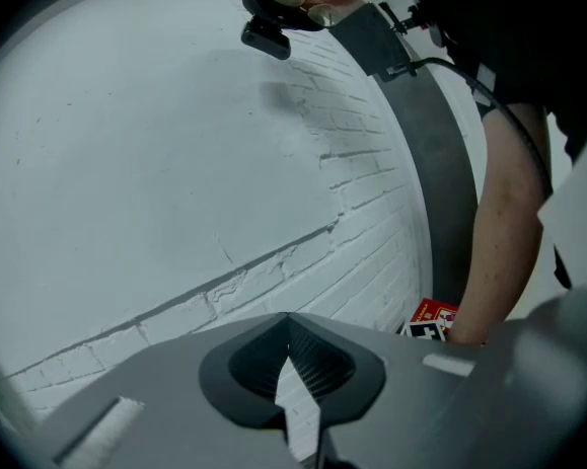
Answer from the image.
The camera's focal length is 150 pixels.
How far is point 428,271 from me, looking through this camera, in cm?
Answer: Approximately 53.7 centimeters.
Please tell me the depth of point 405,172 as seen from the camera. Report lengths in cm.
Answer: Approximately 48.3 centimeters.
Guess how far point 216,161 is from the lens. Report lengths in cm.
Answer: Approximately 19.7 centimeters.
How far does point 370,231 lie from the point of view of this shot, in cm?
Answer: Approximately 36.2 centimeters.
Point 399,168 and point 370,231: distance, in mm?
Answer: Approximately 315 millimeters.
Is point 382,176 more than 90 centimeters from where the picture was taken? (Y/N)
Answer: N.
